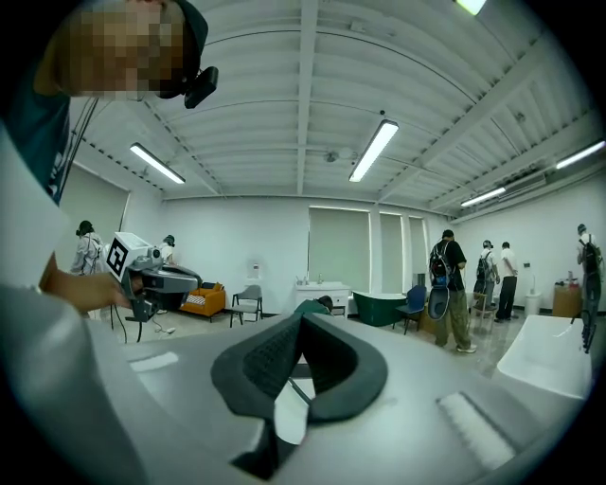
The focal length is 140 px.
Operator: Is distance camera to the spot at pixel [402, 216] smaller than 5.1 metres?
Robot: Yes
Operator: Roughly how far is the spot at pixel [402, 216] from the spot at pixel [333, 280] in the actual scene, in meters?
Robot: About 2.69 metres
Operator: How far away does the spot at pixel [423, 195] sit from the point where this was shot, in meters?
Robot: About 3.03 metres
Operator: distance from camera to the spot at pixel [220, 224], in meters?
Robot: About 3.20 metres
